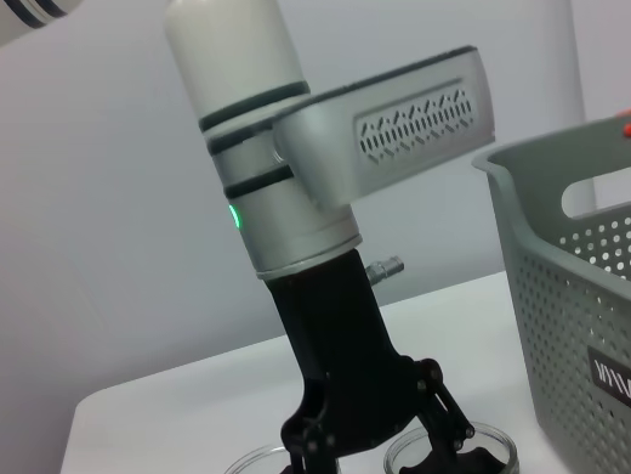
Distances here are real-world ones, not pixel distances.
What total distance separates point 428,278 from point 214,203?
0.869 ft

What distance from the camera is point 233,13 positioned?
0.35 m

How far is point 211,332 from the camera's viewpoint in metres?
0.82

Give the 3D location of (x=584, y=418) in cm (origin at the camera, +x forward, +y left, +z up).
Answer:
(40.6, -14.6, -9.9)

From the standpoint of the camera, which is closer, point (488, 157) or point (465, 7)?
point (488, 157)

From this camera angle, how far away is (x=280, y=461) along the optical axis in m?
0.48

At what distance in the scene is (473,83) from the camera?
34.6 cm

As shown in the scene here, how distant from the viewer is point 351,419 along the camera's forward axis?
1.236 ft

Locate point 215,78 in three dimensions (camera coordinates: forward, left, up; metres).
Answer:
(0.354, 0.048, 0.076)

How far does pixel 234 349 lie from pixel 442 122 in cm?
53.8

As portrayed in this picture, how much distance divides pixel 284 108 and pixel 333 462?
0.586ft

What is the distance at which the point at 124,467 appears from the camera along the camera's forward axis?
0.59 meters

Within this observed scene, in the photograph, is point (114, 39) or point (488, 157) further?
point (114, 39)

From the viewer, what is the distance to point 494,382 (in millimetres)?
588

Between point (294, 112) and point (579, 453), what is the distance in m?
0.26

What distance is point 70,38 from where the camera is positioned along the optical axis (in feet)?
2.40

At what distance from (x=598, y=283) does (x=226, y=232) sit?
520 mm

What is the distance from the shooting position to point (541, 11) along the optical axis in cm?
78.7

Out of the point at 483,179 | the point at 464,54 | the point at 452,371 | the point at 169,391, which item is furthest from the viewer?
the point at 483,179

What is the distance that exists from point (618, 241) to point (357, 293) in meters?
0.25

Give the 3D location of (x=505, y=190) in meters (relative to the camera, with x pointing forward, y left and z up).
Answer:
(0.422, -0.108, 0.027)

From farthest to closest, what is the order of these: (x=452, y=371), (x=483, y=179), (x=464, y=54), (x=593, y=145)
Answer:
(x=483, y=179)
(x=452, y=371)
(x=593, y=145)
(x=464, y=54)

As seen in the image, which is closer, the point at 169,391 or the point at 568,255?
the point at 568,255
